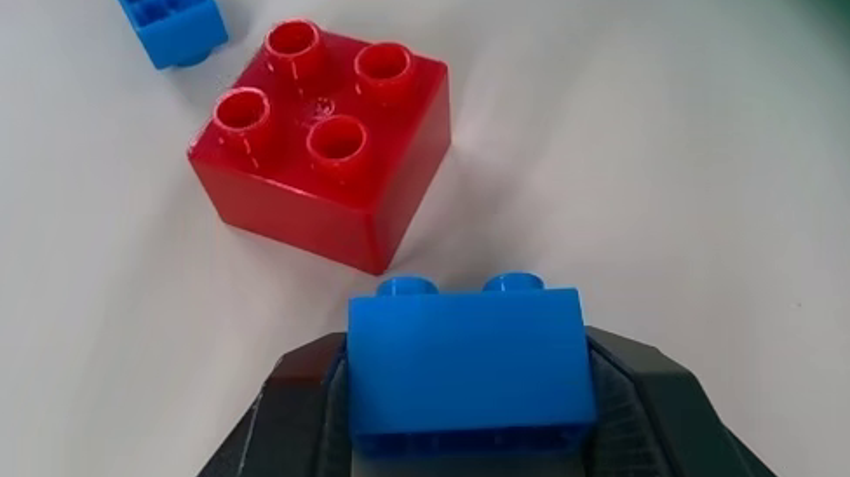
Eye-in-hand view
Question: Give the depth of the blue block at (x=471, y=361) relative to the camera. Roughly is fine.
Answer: 9 centimetres

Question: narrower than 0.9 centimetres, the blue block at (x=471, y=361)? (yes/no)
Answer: No

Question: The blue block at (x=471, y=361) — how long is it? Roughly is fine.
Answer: 3 centimetres

